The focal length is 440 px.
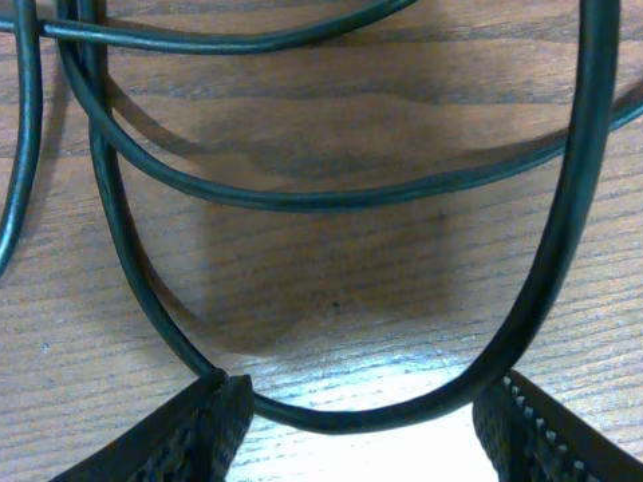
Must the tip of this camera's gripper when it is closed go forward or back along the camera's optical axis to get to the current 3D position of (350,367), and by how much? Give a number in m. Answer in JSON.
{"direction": "forward", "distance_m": 0.028}

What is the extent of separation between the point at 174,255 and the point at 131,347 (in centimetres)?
2.9

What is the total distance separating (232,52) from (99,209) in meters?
0.055

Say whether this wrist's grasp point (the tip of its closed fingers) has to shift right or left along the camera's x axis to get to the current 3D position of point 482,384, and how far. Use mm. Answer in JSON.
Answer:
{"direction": "right", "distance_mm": 22}

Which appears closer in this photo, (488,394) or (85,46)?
(488,394)

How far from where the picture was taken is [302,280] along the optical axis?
0.122m

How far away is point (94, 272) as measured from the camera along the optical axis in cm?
12.6

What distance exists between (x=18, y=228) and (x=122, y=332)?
0.039 m

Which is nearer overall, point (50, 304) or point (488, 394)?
point (488, 394)

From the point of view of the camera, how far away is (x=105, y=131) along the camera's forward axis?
0.387 ft

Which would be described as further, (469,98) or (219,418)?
(469,98)

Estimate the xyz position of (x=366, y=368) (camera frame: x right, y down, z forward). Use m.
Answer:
(0.013, 0.036, 0.123)

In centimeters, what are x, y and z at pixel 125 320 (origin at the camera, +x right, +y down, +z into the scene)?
(-5.4, 2.2, 12.6)

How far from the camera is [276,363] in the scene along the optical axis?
0.124m

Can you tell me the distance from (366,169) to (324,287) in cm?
3.5

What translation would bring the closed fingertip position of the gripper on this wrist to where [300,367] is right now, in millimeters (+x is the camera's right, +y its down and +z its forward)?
(-14, 2, 29)

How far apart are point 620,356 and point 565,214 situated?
0.290 ft

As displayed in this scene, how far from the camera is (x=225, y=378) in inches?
3.73

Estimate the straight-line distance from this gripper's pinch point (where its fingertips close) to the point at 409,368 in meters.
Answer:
0.032

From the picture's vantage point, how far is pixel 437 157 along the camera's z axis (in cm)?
11.8

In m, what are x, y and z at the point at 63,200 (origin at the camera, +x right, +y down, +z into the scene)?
(-0.069, -0.011, 0.125)

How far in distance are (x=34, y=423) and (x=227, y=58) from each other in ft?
0.378

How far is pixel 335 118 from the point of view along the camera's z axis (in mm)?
119

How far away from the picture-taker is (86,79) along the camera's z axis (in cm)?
11.9

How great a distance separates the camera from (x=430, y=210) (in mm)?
119
